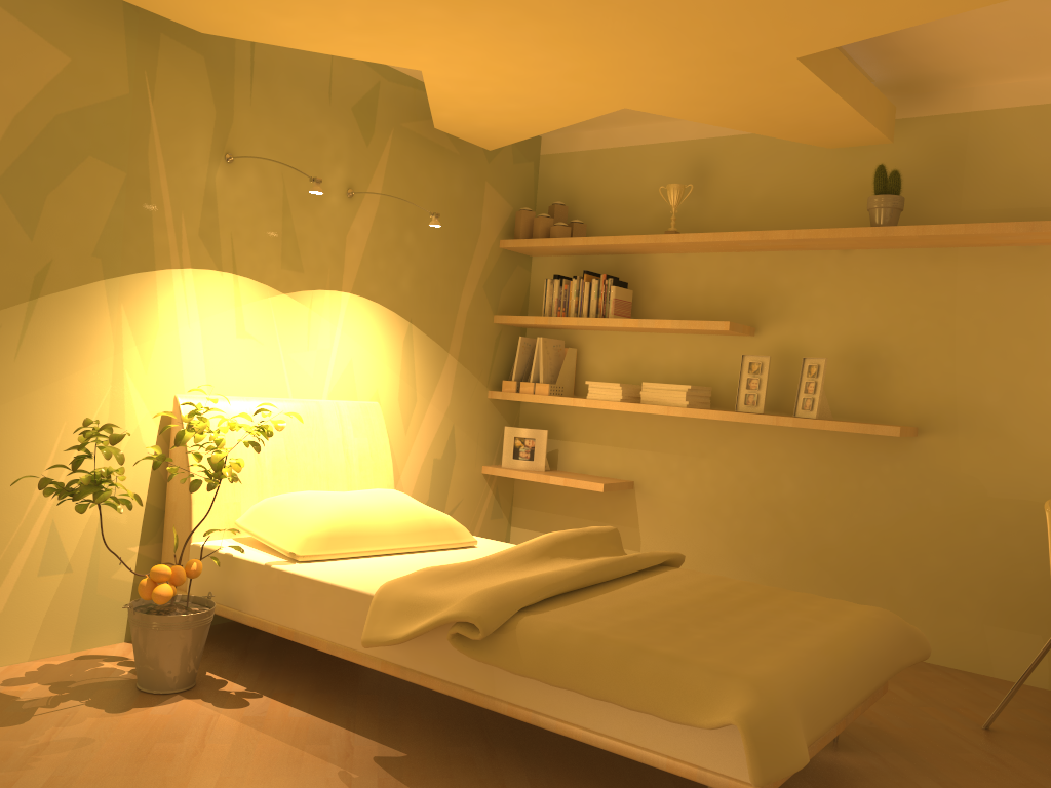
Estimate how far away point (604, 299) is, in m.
4.563
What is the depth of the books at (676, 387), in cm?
436.3
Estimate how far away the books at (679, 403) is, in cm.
435.0
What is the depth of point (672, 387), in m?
4.341
